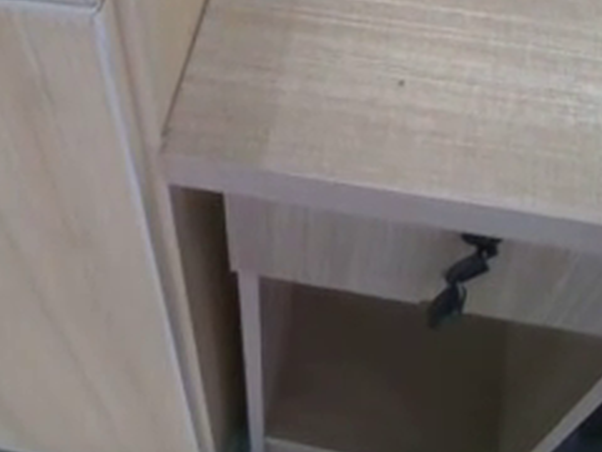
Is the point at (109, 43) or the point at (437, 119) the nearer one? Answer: the point at (109, 43)
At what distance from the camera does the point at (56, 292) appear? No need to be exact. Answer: around 536mm
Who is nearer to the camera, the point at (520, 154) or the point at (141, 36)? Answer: the point at (141, 36)
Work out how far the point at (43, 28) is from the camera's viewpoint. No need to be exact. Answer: around 326mm
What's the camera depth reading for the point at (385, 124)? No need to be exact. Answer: around 426mm
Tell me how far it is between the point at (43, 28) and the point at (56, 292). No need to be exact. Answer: around 251mm
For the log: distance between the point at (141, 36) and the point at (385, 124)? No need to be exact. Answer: around 136mm
